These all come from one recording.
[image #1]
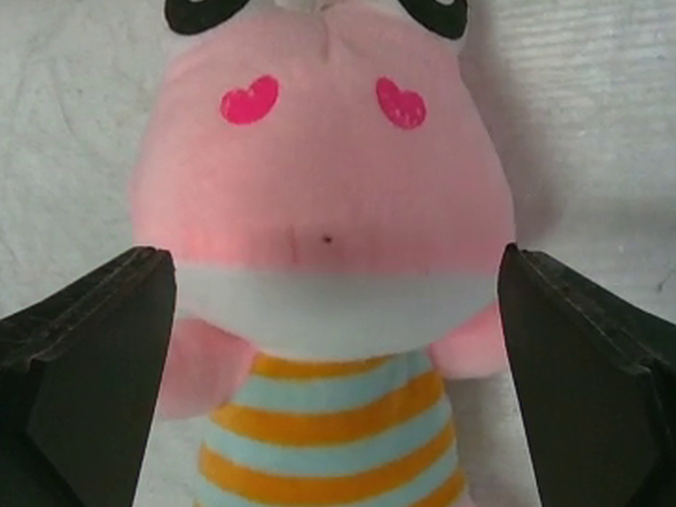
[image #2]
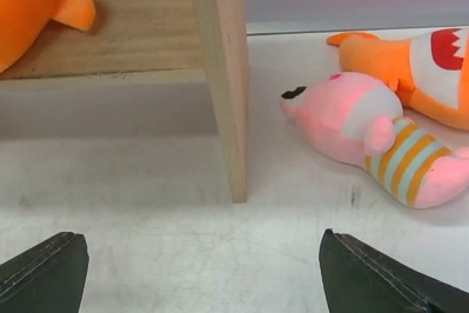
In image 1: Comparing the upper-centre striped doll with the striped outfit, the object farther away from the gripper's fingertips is the striped outfit.
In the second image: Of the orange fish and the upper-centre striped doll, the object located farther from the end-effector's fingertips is the orange fish.
